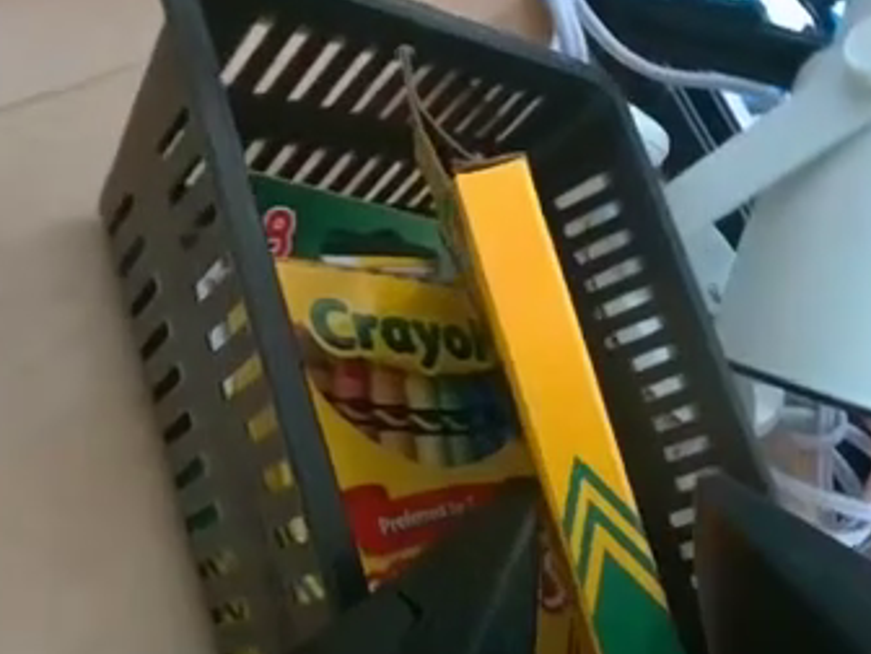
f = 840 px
**Question:** Which way is the crayon box at (413, 400), left or right of the gripper jaws?
**Answer:** left

**Question:** Would moving the gripper 0.018 meters in its pointing direction leave it still before the crayon box at (413, 400)?
**Answer:** Yes

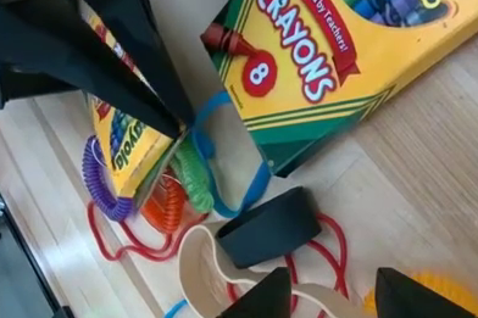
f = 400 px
**Question:** Which way is the purple coil at (116, 207), left or right of the gripper jaws?
**Answer:** left

**Question:** Would moving the gripper 0.3 meters in its pointing direction leave it still before the orange coil at (162, 208)?
**Answer:** No

